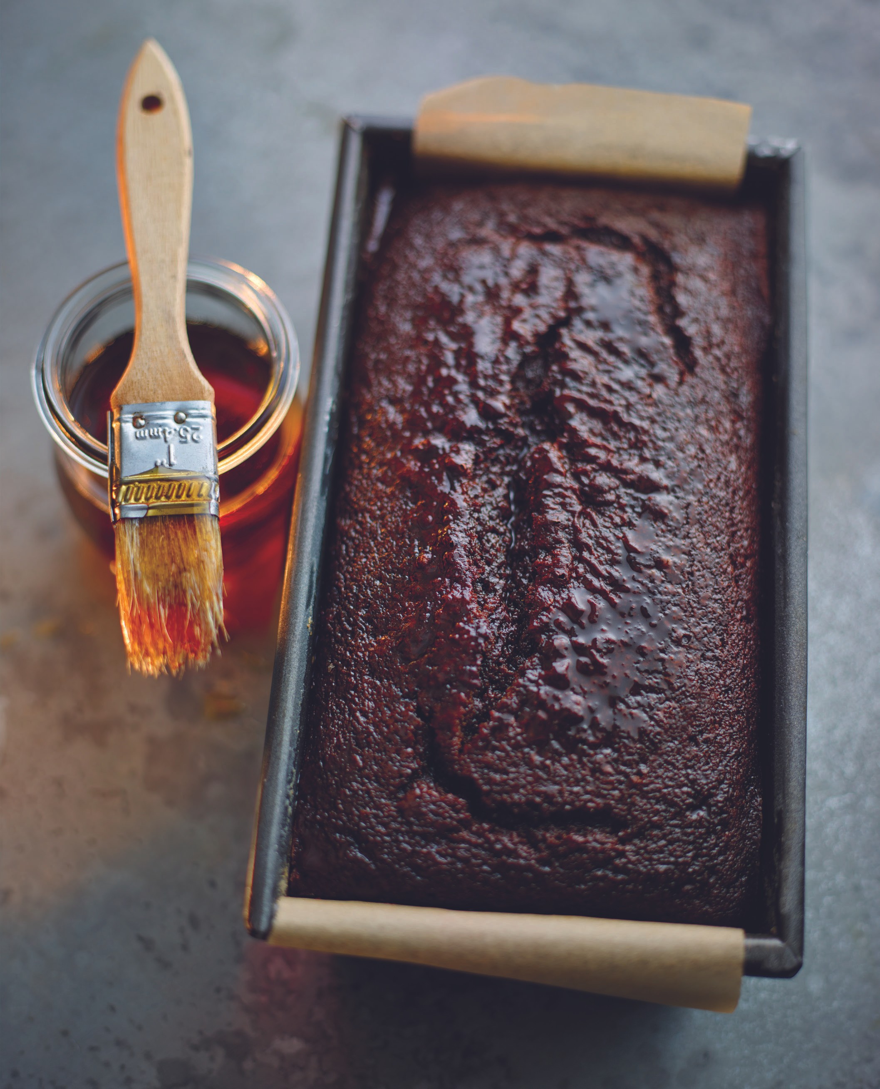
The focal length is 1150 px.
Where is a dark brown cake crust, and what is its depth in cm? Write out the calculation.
Location: (546, 563)
Edges: (513, 906), (578, 187)
Apparent size = √((578 − 513)² + (906 − 187)²) = 722 px
Actual size ≈ 17.8 cm
Distance from the camera = focal length × actual size / apparent size = 1150 × 17.8 / 722 = 28.4 cm
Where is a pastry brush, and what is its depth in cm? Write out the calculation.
Location: (160, 397)
Edges: (152, 44), (173, 671)
Apparent size = √((173 − 152)² + (671 − 44)²) = 627 px
Actual size ≈ 15.0 cm
Distance from the camera = focal length × actual size / apparent size = 1150 × 15.0 / 627 = 27.5 cm
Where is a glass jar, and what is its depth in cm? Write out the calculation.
Location: (239, 452)
Edges: (98, 275), (271, 612)
Apparent size = √((271 − 98)² + (612 − 275)²) = 379 px
Actual size ≈ 10.1 cm
Distance from the camera = focal length × actual size / apparent size = 1150 × 10.1 / 379 = 30.6 cm
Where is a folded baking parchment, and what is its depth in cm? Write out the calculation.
Location: (531, 949)
Edges: (276, 919), (739, 971)
Apparent size = √((739 − 276)² + (971 − 919)²) = 466 px
Actual size ≈ 10.6 cm
Distance from the camera = focal length × actual size / apparent size = 1150 × 10.6 / 466 = 26.2 cm
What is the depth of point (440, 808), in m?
0.272
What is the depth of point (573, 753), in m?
0.270
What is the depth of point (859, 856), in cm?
32.9
